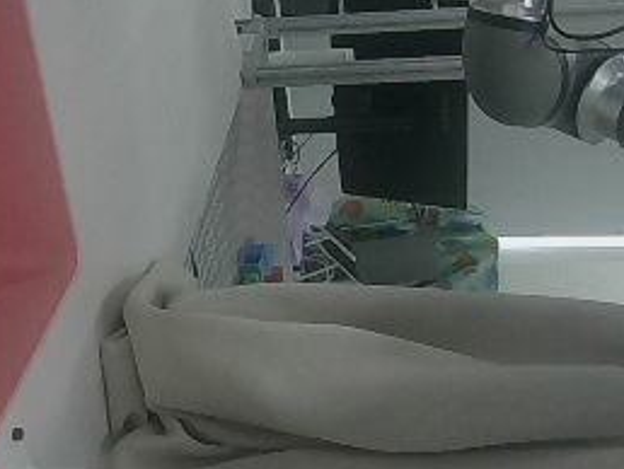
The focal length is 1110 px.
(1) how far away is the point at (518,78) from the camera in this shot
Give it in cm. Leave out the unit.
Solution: 131.3
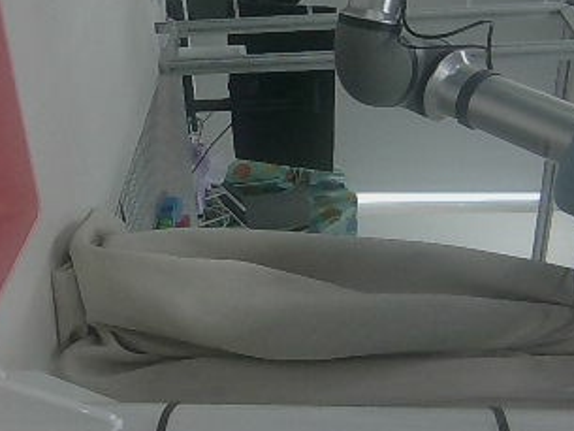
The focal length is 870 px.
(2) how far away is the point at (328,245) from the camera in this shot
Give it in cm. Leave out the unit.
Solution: 113.6
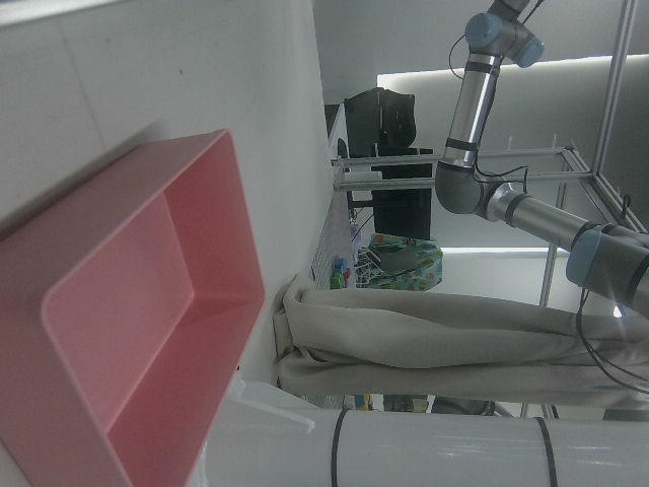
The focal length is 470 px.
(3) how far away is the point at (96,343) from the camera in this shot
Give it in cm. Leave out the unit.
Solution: 44.6
